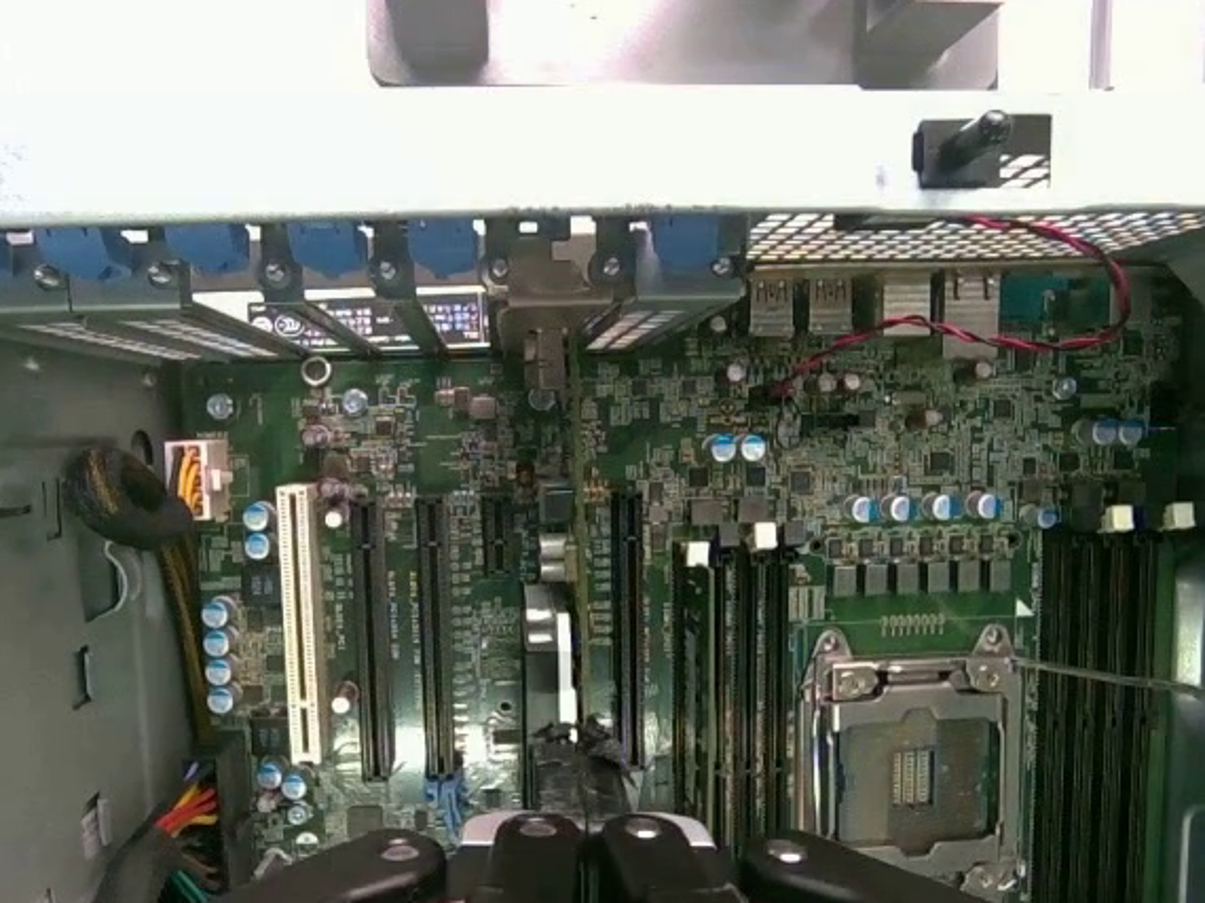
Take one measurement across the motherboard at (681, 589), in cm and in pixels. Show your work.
Actual size ≈ 31.2 cm
Edges: (202, 580), (1155, 599)
Size in the image = sqrt((1155 - 202)^2 + (599 - 580)^2) = 953 px
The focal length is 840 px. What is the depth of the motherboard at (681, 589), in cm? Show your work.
Distance from the camera = focal length * actual size / size in the image = 840 * 31.2 / 953 = 27.5 cm
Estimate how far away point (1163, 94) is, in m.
0.113
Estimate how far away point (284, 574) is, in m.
0.250
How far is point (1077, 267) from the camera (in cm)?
23.5
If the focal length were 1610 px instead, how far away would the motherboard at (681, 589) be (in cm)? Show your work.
Distance from the camera = focal length * actual size / size in the image = 1610 * 31.2 / 953 = 52.7 cm
